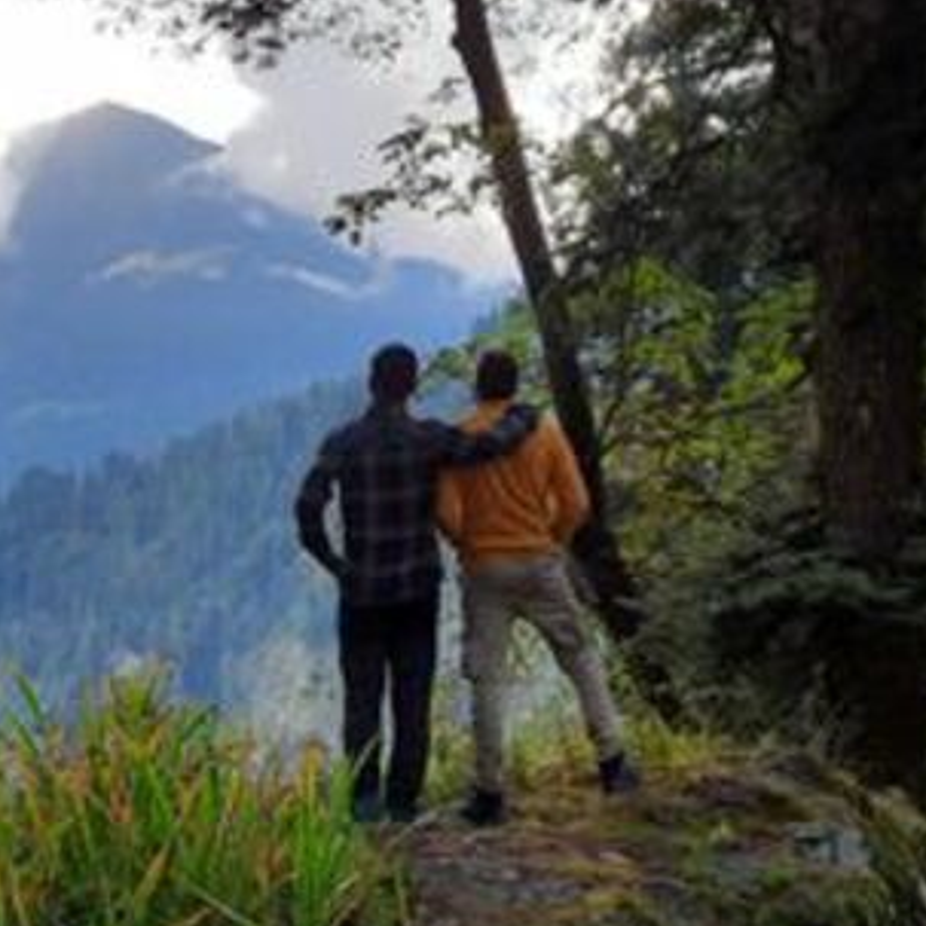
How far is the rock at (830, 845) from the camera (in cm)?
552.3
